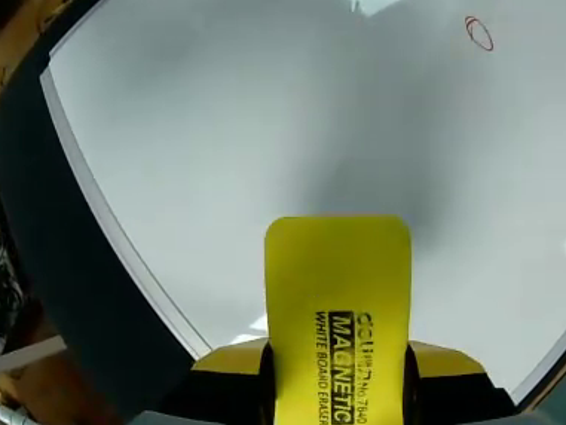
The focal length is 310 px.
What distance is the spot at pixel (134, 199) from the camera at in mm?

around 228mm

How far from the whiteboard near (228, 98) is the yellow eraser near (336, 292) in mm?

around 179mm

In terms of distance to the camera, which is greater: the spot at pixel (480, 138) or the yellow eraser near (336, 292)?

the spot at pixel (480, 138)

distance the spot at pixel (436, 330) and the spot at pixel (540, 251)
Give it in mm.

around 108mm

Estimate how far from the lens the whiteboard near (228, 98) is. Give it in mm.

around 224mm

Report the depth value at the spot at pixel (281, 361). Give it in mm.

around 97mm

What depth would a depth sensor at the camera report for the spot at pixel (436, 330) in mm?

around 192mm

